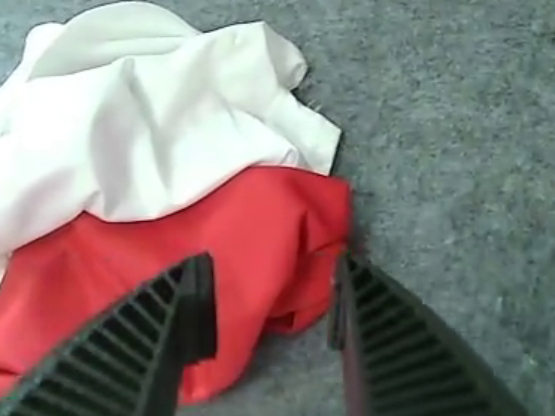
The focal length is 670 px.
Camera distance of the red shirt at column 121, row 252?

30.4 cm

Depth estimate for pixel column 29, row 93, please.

33.1 cm

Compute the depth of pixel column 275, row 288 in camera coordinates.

27.9 cm

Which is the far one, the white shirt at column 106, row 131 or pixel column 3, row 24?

pixel column 3, row 24

